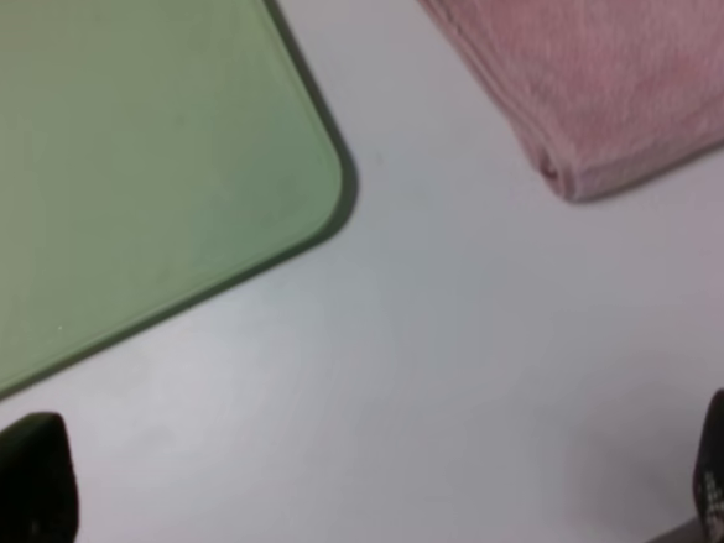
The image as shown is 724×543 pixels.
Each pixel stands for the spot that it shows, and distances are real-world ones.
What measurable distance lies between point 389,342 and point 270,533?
0.11 metres

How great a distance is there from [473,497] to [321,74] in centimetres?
23.2

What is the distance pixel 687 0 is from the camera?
1.183 feet

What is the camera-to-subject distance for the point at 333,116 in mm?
400

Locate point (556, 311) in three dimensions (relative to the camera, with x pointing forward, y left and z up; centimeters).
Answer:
(37.1, -9.6, -1.9)

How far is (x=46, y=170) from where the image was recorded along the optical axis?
42.0 cm

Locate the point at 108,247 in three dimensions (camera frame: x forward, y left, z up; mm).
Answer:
(409, 138, 13)

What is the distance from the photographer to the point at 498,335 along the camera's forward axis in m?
0.37

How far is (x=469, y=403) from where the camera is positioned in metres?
0.37

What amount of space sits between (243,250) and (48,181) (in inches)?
4.70

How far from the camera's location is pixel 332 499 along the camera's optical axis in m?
0.38

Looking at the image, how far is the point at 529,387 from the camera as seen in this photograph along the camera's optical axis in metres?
0.37

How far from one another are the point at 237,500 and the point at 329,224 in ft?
0.49

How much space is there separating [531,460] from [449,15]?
0.725ft

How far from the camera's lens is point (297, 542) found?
377mm

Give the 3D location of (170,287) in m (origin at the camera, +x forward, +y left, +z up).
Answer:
(0.401, 0.103, -0.009)

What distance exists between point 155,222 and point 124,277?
34 millimetres

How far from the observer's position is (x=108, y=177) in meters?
0.41
